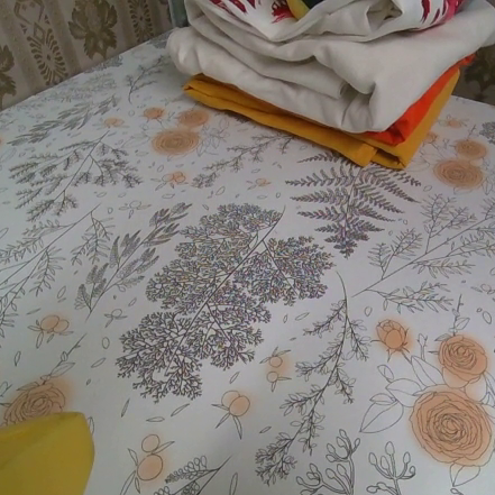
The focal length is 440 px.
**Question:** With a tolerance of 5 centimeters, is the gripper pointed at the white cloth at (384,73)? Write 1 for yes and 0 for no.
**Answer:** 0

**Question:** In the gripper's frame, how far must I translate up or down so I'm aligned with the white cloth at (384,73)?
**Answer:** Up: 6.3 centimeters.

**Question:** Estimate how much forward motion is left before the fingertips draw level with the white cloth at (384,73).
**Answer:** 24.7 centimeters.

